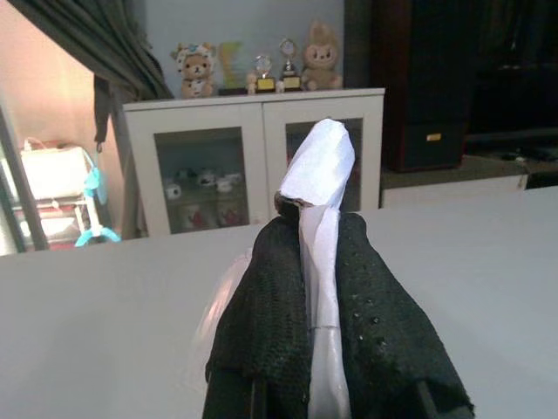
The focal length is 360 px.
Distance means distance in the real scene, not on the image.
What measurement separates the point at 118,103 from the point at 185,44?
28.4 centimetres

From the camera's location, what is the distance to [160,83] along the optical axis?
1101mm

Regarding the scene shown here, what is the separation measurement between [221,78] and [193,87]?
0.099 meters

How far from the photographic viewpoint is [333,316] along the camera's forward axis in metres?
0.062

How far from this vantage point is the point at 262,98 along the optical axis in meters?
0.934

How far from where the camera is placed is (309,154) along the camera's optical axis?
0.088m

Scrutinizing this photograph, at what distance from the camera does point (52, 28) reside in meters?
0.965

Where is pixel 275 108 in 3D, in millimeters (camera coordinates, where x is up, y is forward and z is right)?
(271, 944, -15)

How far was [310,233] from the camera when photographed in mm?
72

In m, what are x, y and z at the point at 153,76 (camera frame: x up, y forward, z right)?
(0.412, 1.085, -0.392)

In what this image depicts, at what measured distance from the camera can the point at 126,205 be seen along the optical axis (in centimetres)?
114.3

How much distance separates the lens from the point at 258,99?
3.047ft

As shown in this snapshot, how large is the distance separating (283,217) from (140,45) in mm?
1148

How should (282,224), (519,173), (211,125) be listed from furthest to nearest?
1. (519,173)
2. (211,125)
3. (282,224)

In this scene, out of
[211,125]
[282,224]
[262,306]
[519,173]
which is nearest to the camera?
[262,306]

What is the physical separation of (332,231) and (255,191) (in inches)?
36.87

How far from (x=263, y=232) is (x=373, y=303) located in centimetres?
3.2

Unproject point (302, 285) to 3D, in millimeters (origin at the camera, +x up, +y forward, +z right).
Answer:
(-14, 66, 4)

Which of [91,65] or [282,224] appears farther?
[91,65]

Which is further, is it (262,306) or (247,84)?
(247,84)

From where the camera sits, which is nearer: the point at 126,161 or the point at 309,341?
the point at 309,341

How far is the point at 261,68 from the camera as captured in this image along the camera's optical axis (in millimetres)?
1134

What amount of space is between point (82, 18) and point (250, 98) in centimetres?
53.0
